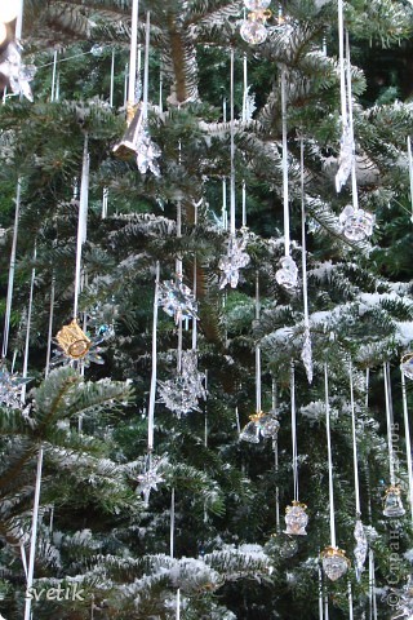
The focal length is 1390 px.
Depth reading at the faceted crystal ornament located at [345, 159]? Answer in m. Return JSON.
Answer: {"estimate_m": 1.70}
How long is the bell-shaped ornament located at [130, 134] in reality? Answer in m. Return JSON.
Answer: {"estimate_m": 0.07}
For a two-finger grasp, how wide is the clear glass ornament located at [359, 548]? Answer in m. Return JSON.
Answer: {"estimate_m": 0.02}
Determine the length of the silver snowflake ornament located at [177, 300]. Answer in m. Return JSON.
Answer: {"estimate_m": 0.07}
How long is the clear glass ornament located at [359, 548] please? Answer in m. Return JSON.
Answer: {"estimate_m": 0.09}
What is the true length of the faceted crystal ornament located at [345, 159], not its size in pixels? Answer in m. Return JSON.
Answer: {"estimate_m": 0.08}
